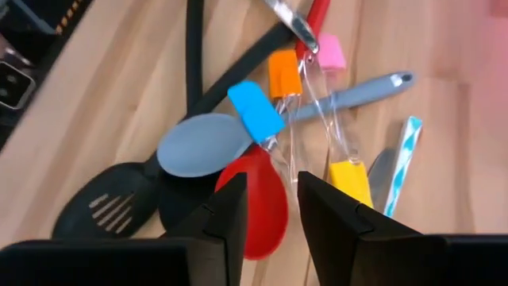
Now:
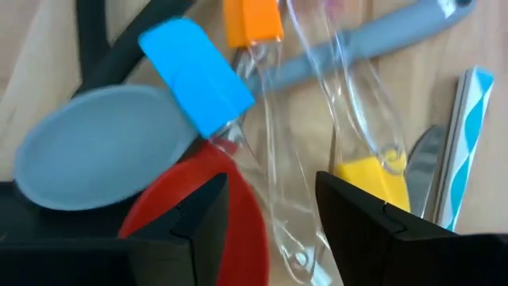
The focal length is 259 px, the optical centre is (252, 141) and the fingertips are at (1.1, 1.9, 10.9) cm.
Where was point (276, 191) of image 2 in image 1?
[293, 177]
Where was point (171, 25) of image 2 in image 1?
[246, 85]
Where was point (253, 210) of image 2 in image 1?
[280, 187]
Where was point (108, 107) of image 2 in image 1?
[205, 125]
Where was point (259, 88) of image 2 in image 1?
[287, 120]
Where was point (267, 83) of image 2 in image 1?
[292, 117]
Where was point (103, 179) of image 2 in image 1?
[201, 162]
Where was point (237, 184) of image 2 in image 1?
[271, 170]
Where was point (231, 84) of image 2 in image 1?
[272, 116]
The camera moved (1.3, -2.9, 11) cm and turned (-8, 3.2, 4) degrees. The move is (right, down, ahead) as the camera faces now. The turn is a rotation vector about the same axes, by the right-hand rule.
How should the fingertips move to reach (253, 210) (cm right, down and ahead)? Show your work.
In image 1: (280, 187)
Lens distortion: small
Without the rotation = (280, 187) rotated by (8, -3.2, -4) degrees = (267, 149)
Shift in y = 149 - 210 = -61 px
Pixels from centre = 149 - 141 = 8 px
Depth = (focal length * move down - pixels from centre * move ahead) / shift = (259 * (-2.9) - 8 * 11) / (-61) = (-751.1 - 88) / (-61) = -839.1 / (-61) = 13.8 cm
Right of the camera = (x - centre x) * depth / focal length = (253 - 252) * 13.8 / 259 = 0.1 cm
Down from the camera = (y - centre y) * depth / focal length = (210 - 141) * 13.8 / 259 = 3.7 cm
From the fingertips = (right, down, depth) - fingertips = (0.1, 3.7, 13.8) - (1.1, 1.9, 10.9) = (-1.0, 1.8, 2.9) cm
Between the fingers? no
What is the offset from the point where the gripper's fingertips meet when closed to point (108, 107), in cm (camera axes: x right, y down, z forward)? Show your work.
In image 1: (205, 125)
Lens distortion: small
Without the rotation = (205, 125) rotated by (8, -3.2, -4) degrees = (187, 92)
Shift in x = 187 - 108 = 79 px
Pixels from centre = 187 - 252 = -65 px
Depth = (focal length * move right - pixels from centre * move ahead) / shift = (259 * 1.3 - (-65) * 11) / 79 = (336.7 - (-715)) / 79 = 1051.7 / 79 = 13.3 cm
Right of the camera = (x - centre x) * depth / focal length = (108 - 252) * 13.3 / 259 = -7.4 cm
Down from the camera = (y - centre y) * depth / focal length = (107 - 141) * 13.3 / 259 = -1.7 cm
From the fingertips = (right, down, depth) - fingertips = (-7.4, -1.7, 13.3) - (1.1, 1.9, 10.9) = (-8.5, -3.6, 2.4) cm
Between the fingers? no
